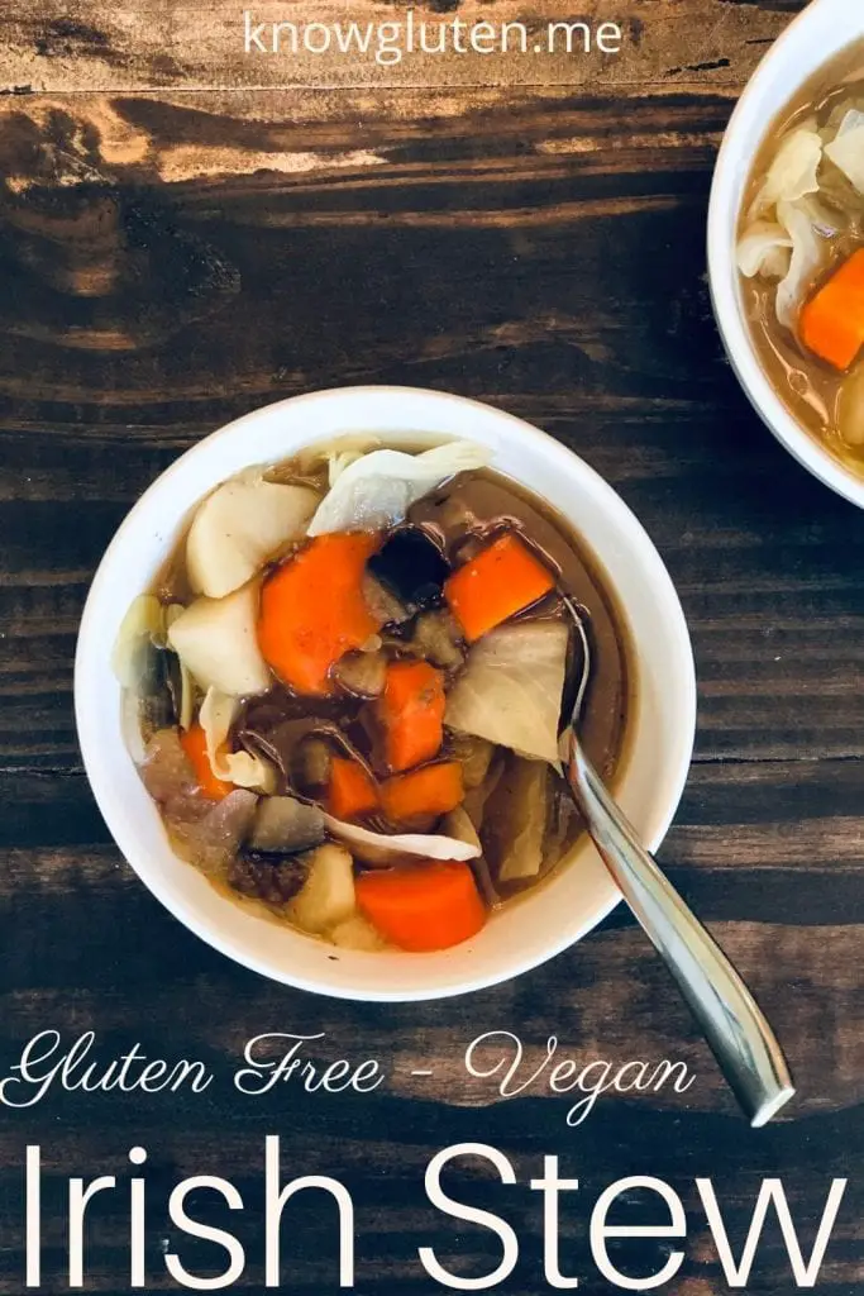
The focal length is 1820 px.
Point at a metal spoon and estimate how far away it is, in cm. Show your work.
Location: (679, 934)
Edge pixels: (566, 600), (776, 1114)
Apparent size = sqrt((776 - 566)^2 + (1114 - 600)^2) = 555 px
Real size ≈ 12.2 cm
Distance from the camera = focal length * real size / apparent size = 1820 * 12.2 / 555 = 40.0 cm
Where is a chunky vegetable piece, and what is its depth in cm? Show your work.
Location: (316, 610)
Edge pixels: (289, 686), (345, 533)
Apparent size = sqrt((345 - 289)^2 + (686 - 533)^2) = 163 px
Real size ≈ 4.1 cm
Distance from the camera = focal length * real size / apparent size = 1820 * 4.1 / 163 = 45.8 cm
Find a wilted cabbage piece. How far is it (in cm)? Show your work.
Location: (388, 486)
Edge pixels: (310, 523), (480, 446)
Apparent size = sqrt((480 - 310)^2 + (523 - 446)^2) = 187 px
Real size ≈ 4.6 cm
Distance from the camera = focal length * real size / apparent size = 1820 * 4.6 / 187 = 44.8 cm
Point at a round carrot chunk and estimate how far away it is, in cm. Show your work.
Location: (423, 905)
Edge pixels: (357, 897), (485, 910)
Apparent size = sqrt((485 - 357)^2 + (910 - 897)^2) = 129 px
Real size ≈ 3.3 cm
Distance from the camera = focal length * real size / apparent size = 1820 * 3.3 / 129 = 46.6 cm
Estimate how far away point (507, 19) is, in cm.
49.2
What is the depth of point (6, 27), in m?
0.492
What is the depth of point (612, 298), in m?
0.493
